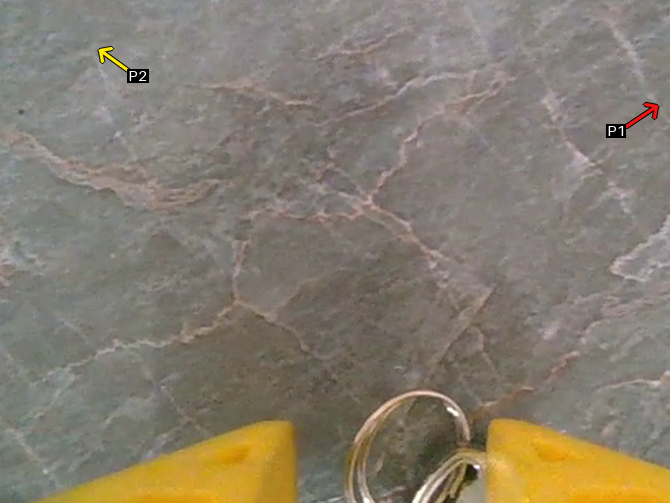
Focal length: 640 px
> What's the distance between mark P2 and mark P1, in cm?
About 8.5 centimeters.
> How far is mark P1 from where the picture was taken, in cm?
About 9.7 centimeters.
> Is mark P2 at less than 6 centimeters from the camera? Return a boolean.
False
